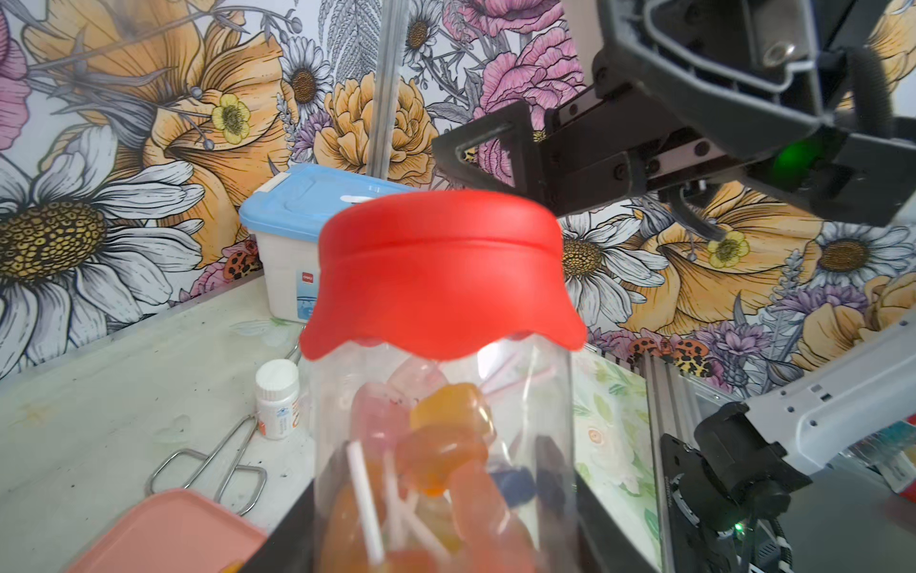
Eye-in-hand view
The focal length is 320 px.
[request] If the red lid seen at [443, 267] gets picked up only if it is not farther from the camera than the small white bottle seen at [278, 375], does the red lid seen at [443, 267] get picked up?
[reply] yes
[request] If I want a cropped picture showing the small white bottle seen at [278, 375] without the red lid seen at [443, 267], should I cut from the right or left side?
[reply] right
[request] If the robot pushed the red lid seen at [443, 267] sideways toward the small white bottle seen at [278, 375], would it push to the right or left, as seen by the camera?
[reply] left
